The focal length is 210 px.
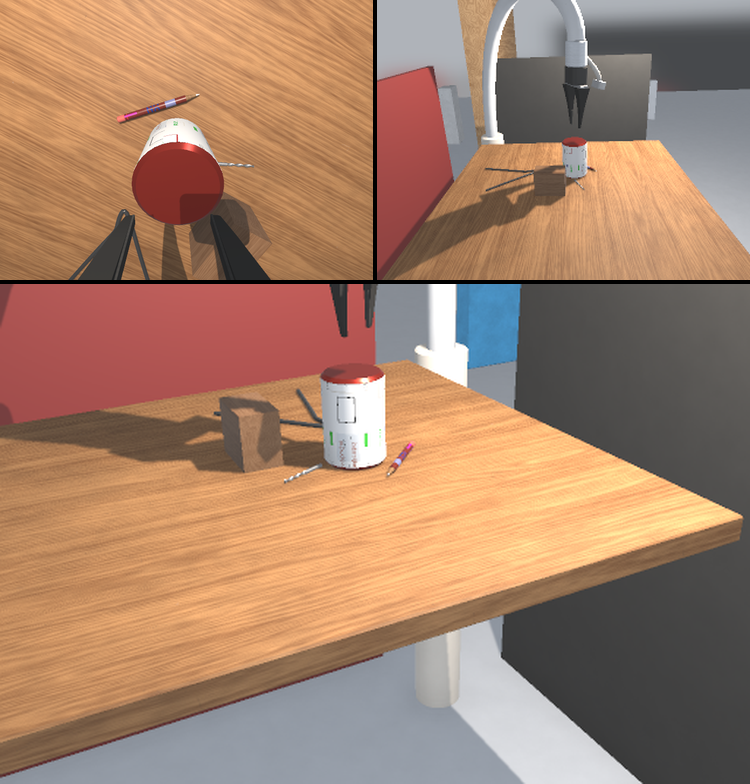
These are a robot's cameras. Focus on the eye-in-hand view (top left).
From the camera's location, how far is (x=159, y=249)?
313mm

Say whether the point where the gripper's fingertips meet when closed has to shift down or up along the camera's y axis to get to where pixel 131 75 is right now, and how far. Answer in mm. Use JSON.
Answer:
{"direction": "up", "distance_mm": 121}

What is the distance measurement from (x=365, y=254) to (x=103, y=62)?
0.450 m

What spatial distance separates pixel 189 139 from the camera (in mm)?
167

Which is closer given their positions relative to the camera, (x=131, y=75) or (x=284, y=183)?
(x=131, y=75)

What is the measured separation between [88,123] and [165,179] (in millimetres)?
152

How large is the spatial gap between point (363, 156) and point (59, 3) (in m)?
0.405

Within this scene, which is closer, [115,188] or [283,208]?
[115,188]

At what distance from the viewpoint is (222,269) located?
0.239 meters

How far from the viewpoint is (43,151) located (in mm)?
260

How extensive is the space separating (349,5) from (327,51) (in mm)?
47

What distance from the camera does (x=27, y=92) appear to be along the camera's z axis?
238 mm

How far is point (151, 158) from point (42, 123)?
18.9 cm

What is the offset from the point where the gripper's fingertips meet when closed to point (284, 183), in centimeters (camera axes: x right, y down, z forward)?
(13.7, 1.2, 17.3)

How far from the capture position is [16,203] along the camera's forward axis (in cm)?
27.9

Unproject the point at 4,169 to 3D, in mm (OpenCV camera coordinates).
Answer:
(-253, 41, 264)

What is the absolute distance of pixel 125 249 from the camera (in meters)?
0.092

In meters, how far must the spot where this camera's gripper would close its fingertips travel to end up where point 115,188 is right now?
0.188

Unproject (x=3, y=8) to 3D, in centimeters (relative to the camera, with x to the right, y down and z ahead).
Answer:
(-20.4, -14.7, 21.2)

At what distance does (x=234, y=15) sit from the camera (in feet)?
0.755

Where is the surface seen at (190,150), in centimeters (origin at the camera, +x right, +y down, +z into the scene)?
(0.2, 0.8, 15.4)

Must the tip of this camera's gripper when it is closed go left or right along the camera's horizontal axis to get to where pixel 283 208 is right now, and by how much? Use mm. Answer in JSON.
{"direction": "right", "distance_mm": 141}

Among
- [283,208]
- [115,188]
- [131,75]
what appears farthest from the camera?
[283,208]

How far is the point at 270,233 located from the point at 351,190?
0.392 ft

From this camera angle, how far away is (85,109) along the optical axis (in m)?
0.248

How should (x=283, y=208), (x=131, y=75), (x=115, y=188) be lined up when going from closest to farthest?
(x=131, y=75)
(x=115, y=188)
(x=283, y=208)
